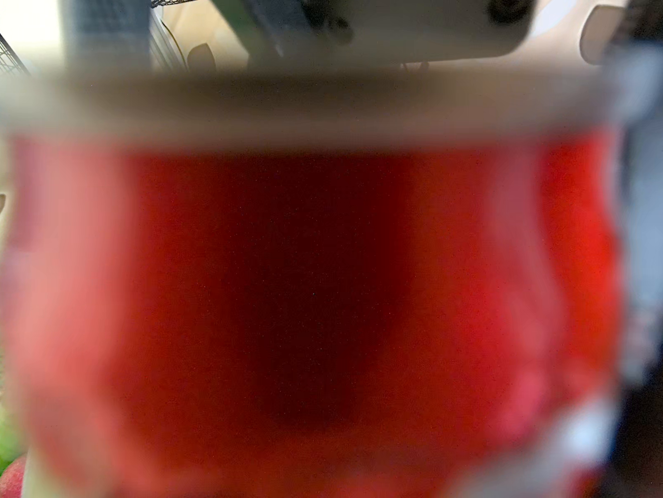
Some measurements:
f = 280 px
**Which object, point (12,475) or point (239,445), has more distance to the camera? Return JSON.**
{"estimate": "point (12,475)"}

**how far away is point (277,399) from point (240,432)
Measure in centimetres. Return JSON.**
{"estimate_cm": 1.3}

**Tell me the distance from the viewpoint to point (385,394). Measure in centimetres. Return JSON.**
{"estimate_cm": 6.2}

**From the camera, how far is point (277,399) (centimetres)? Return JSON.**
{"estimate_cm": 6.1}

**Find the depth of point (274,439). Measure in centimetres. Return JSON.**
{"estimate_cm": 6.2}

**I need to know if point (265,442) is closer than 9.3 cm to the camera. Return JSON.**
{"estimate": true}

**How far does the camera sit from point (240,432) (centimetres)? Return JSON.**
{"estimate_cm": 6.3}

